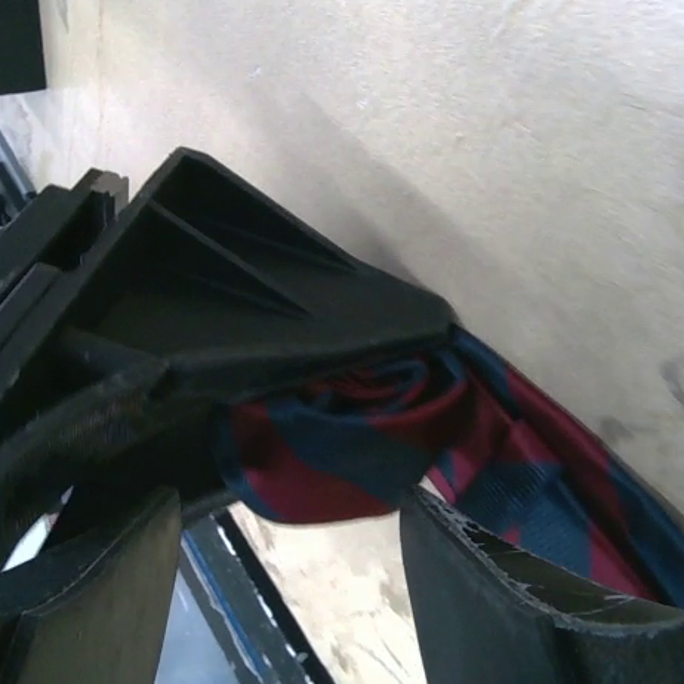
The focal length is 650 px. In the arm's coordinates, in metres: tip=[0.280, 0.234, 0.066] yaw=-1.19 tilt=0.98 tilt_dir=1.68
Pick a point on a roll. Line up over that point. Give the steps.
Roll: at (341, 444)
Going straight down, the gripper lands at: (464, 407)
Gap right in the picture ~ -0.004 m
Gap up in the picture ~ 0.003 m
Picture right, in the arm's axes = (cos(yaw), sin(yaw)) = (cos(-1.19), sin(-1.19)) = (0.372, -0.928)
Picture up, in the arm's axes = (-sin(yaw), cos(yaw)) = (0.928, 0.372)
Move = gap right * picture right + gap up * picture up = -0.004 * (0.372, -0.928) + 0.003 * (0.928, 0.372) = (0.001, 0.005) m
Target = tip + move = (0.280, 0.234) + (0.001, 0.005) = (0.281, 0.239) m
Distance to move = sqrt(0.001**2 + 0.005**2) = 0.005 m
Lined up already (within 0.02 m)? 0.005 < 0.02, so yes
